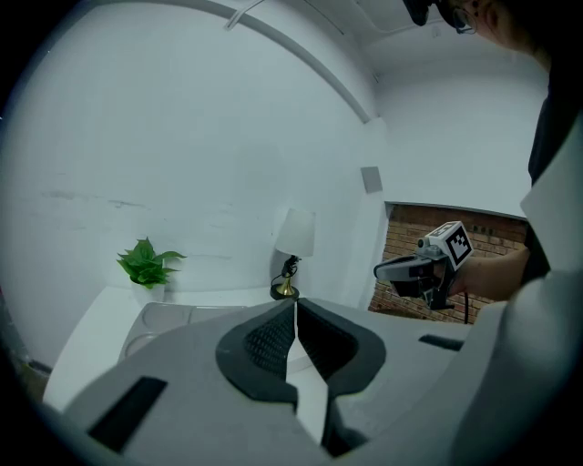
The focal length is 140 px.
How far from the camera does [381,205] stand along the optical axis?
1.012 m

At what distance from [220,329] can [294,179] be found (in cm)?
66.2

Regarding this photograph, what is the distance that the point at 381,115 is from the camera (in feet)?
3.311

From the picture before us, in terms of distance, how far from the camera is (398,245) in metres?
1.035

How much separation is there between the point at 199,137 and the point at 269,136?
0.284 meters

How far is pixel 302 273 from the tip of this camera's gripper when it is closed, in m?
0.694

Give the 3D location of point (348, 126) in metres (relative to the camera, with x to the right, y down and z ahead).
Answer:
(0.426, -0.808, 0.853)

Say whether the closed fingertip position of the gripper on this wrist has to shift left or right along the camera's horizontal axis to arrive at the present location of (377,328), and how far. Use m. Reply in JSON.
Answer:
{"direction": "right", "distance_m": 0.033}

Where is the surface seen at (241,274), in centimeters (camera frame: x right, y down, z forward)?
(-21.5, 18.1, 55.3)

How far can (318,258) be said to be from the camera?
0.839m

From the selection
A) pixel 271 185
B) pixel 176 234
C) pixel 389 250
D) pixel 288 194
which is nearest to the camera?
pixel 176 234

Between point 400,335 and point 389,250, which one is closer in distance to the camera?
point 400,335

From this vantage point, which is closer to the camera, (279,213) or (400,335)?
(400,335)

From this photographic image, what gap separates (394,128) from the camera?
0.921 m

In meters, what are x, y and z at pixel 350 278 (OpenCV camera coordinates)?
(0.506, 0.405, 1.120)

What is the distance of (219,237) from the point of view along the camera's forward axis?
18.97 inches

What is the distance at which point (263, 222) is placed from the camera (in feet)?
1.910

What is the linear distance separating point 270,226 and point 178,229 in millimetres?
360

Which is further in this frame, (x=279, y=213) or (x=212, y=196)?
(x=279, y=213)

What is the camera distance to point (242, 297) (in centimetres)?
50.2

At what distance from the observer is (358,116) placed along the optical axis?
0.927 meters

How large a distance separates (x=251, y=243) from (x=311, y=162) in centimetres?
51.6

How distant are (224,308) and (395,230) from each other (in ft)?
4.440

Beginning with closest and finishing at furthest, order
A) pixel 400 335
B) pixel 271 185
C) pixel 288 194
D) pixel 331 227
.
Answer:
pixel 400 335, pixel 271 185, pixel 288 194, pixel 331 227

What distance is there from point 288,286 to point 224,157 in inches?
23.00

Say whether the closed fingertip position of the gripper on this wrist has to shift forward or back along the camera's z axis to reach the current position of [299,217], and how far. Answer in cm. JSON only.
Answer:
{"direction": "forward", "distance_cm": 41.7}

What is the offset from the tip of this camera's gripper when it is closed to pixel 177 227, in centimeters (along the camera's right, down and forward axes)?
(-39.7, -6.7, 27.7)
